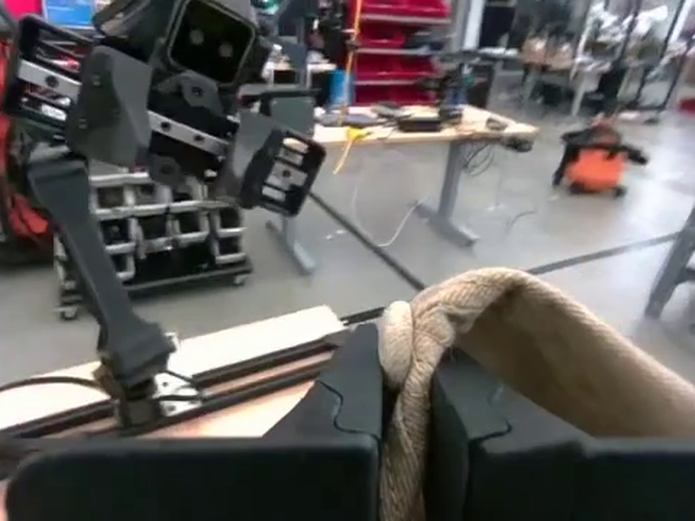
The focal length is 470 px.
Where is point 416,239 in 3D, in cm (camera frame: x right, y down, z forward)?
(46.8, -14.1, 317.9)

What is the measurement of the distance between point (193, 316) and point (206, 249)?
0.360 meters

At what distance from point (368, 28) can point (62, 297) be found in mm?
4227

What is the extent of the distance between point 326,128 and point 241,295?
99.5 cm

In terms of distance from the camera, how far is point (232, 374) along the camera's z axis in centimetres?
76.5

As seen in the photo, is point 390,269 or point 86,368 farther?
point 390,269

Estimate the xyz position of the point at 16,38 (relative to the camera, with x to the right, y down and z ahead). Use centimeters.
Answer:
(-17.8, -11.9, 24.7)

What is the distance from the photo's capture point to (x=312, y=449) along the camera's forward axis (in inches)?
1.38

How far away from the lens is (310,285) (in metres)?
2.578

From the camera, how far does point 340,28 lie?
4820 mm

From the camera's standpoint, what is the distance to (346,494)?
3.5cm

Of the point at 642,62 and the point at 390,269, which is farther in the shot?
the point at 642,62

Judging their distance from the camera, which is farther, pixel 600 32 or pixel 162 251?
pixel 600 32

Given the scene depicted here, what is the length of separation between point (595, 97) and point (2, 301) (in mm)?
6815

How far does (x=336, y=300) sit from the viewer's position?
8.120 ft

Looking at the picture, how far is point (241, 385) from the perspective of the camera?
749mm

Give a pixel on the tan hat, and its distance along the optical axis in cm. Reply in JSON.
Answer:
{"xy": [414, 340], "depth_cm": 9.2}

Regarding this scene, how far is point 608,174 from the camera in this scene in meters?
4.071
